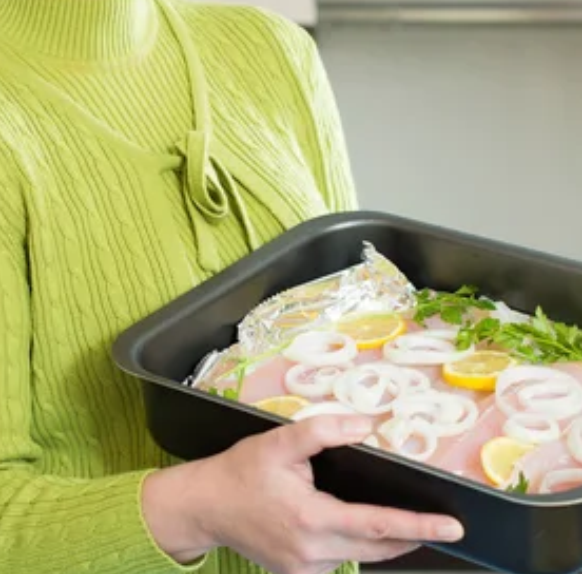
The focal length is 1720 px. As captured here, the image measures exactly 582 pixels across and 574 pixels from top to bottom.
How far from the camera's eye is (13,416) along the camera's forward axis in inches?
49.3

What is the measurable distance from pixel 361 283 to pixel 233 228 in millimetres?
115

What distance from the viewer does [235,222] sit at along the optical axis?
137 cm

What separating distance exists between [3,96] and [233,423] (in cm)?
36

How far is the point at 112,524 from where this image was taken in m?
1.15

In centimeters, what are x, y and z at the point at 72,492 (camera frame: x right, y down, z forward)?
(-15, 14, 119)

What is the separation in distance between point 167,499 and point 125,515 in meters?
0.04

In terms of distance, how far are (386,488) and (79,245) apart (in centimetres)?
38

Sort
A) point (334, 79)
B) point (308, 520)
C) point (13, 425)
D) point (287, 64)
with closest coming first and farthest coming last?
point (308, 520) → point (13, 425) → point (287, 64) → point (334, 79)

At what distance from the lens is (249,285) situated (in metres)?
1.29

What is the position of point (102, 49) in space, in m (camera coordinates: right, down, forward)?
(-0.16, -0.20, 1.42)

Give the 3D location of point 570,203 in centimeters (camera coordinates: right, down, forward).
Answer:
(46, -14, 286)

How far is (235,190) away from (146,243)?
8 cm

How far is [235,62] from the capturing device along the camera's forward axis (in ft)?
4.88

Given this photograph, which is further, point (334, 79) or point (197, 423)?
point (334, 79)

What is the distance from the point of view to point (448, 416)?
1146mm

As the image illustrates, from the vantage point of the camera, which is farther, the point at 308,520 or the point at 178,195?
the point at 178,195

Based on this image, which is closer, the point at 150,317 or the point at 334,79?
the point at 150,317

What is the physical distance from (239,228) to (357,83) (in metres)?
1.52

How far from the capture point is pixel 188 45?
1.46m

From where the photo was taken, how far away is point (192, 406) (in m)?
1.13

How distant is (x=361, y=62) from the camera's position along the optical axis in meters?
2.85

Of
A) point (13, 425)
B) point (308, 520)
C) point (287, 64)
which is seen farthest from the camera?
point (287, 64)
